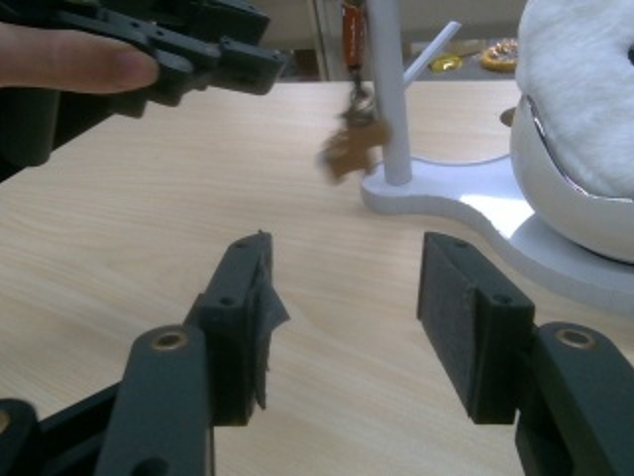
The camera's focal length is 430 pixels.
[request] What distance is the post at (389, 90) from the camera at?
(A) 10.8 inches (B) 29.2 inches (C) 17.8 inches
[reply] A
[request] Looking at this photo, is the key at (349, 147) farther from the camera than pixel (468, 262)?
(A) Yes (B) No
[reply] A
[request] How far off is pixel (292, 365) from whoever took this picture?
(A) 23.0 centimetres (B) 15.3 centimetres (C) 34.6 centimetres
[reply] A
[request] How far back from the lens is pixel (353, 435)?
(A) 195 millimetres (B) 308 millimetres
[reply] A
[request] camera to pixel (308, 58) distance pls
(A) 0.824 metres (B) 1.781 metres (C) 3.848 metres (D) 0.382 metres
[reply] B
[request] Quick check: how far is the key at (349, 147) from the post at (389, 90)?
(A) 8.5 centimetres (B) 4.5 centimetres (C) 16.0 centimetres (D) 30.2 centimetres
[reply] B
